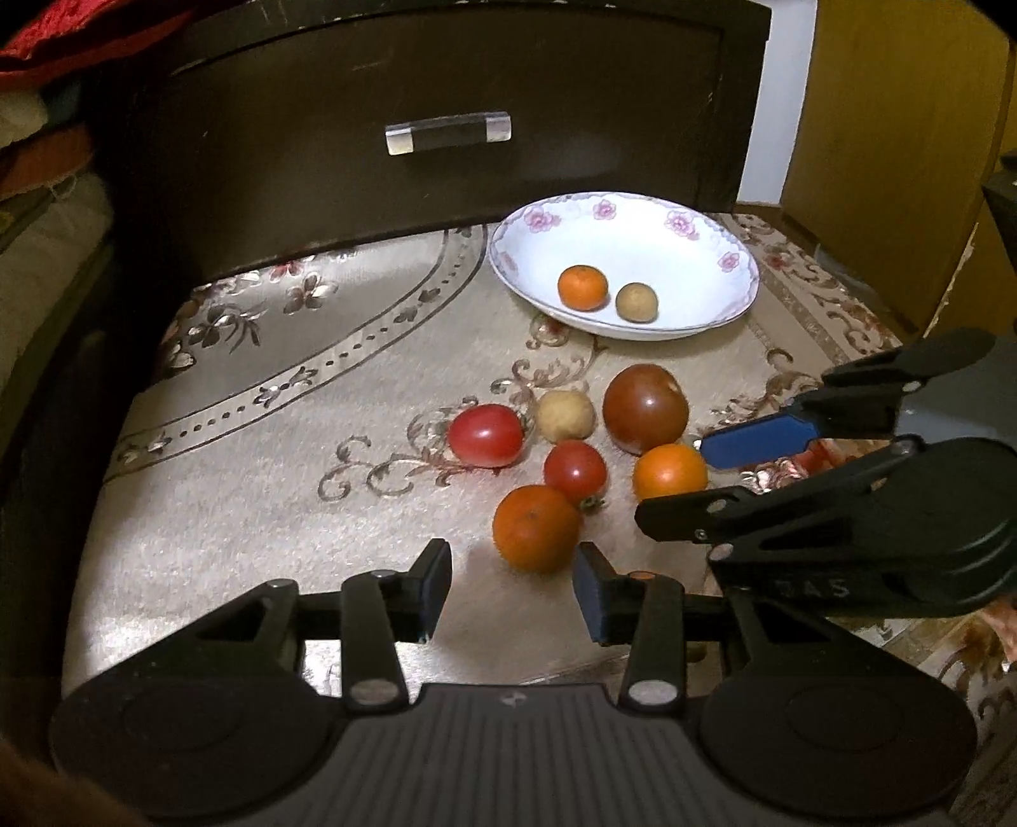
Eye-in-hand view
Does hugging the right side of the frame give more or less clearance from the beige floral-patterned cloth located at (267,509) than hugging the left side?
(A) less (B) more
B
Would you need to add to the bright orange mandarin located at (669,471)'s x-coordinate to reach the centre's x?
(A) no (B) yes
A
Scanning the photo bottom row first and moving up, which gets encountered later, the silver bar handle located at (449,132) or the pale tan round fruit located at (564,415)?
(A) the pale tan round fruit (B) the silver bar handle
B
